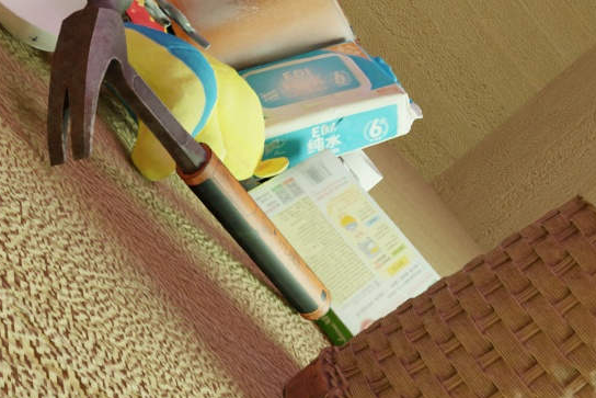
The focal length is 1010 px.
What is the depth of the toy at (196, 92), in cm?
80.5
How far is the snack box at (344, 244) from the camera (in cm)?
84.2
